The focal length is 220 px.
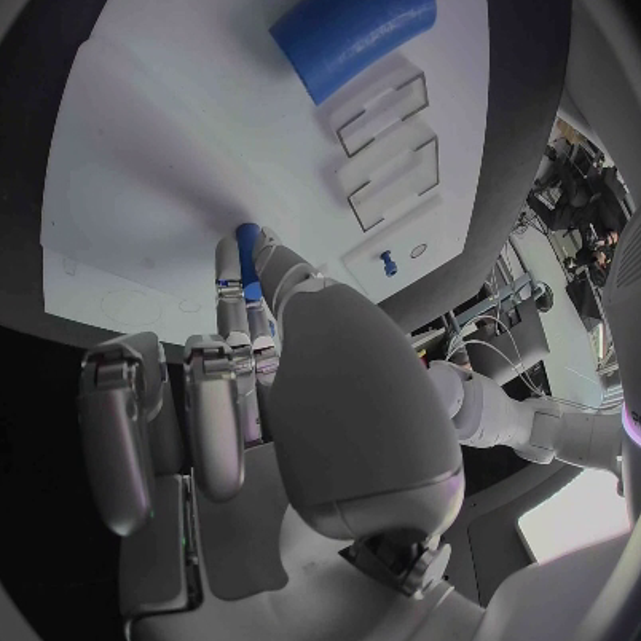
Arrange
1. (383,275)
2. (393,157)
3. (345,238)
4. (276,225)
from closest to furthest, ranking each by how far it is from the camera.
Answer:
(393,157)
(276,225)
(345,238)
(383,275)

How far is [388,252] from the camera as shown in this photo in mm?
218

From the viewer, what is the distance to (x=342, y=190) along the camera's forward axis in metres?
0.145

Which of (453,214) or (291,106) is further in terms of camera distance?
(453,214)

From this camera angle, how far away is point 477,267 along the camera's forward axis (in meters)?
0.394

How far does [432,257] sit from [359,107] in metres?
0.229

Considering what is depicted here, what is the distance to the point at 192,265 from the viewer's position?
0.138 metres

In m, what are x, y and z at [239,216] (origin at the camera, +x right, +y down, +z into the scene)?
(-0.050, -0.053, 0.123)

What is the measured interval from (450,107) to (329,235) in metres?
0.124

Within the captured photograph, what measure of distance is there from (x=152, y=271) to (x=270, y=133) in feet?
0.369

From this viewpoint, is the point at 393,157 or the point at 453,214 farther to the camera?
the point at 453,214

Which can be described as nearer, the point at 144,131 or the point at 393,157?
the point at 144,131

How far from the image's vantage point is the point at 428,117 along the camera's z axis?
107 mm

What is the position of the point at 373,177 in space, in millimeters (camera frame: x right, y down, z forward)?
(35, -71, 122)

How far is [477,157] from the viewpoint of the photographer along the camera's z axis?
5.62 inches

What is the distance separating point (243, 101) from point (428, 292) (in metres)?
0.430

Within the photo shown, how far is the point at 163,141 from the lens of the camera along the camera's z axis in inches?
2.72

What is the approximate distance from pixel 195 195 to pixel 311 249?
107 millimetres

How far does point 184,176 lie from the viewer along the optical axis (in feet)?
0.285

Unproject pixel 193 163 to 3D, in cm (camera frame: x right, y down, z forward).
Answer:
(-6.3, -6.4, 8.5)

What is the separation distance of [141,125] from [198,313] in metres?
0.158

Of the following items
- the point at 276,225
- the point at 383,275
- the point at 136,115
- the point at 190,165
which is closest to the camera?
the point at 136,115

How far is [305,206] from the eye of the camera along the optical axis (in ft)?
0.473
